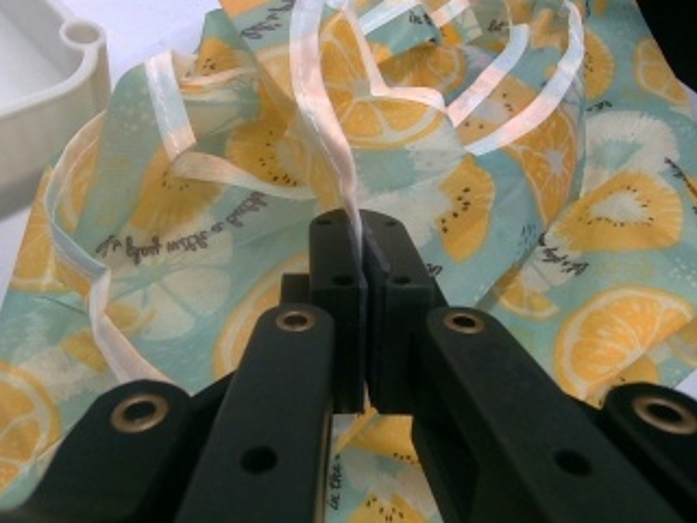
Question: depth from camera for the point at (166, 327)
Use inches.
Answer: 5 in

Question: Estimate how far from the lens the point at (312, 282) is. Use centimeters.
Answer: 8 cm

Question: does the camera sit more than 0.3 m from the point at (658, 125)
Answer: no

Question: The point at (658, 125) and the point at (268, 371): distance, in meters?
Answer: 0.22 m

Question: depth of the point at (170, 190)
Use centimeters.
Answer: 13 cm

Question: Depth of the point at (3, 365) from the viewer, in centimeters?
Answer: 13 cm

